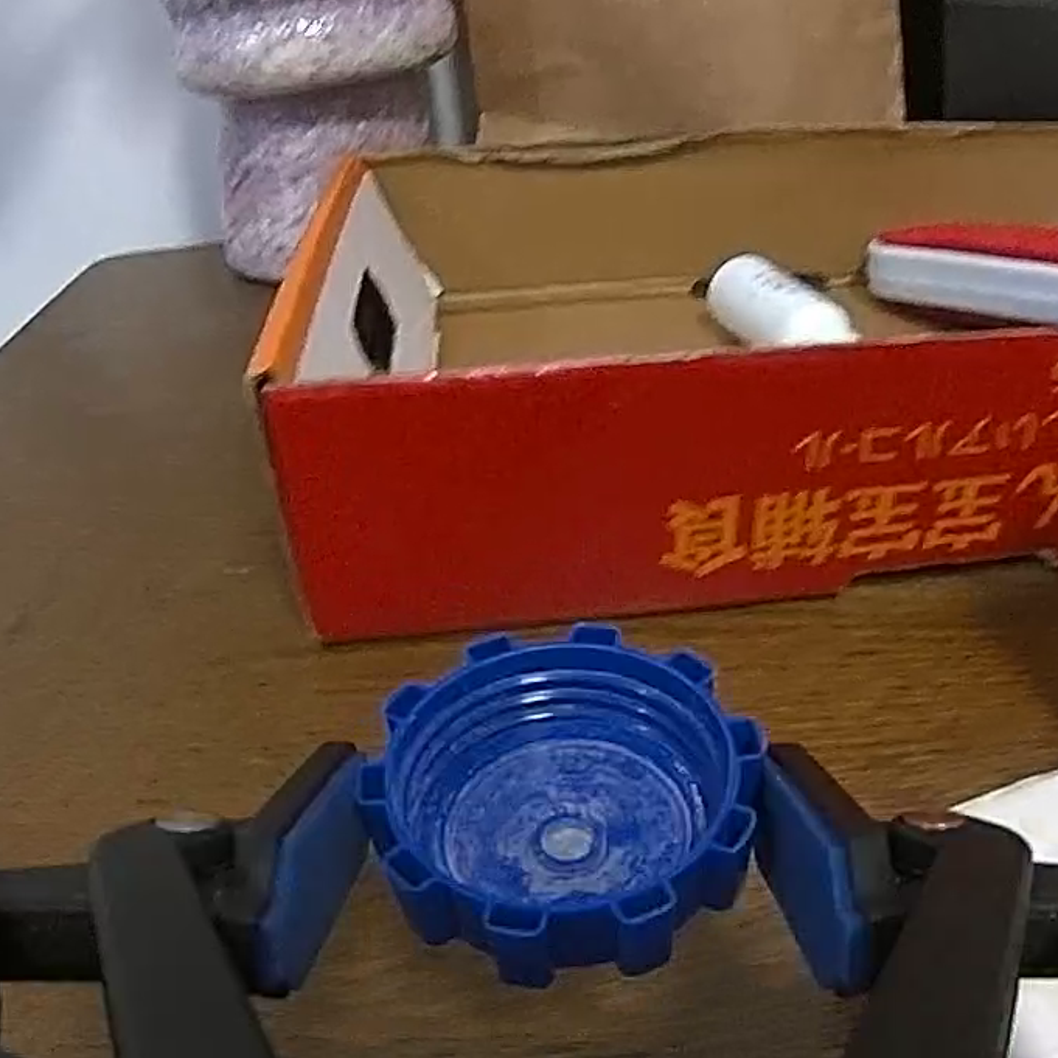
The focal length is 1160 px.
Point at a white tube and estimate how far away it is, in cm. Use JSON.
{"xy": [783, 299], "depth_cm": 38.8}
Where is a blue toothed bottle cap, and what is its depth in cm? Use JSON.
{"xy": [564, 817], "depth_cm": 14.8}
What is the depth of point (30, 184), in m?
0.615
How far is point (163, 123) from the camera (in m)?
0.598
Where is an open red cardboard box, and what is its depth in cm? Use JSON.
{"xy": [696, 493], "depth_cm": 26.2}
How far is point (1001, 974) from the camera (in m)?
0.075
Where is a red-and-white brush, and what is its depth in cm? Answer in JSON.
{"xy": [1052, 263], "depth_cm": 37.0}
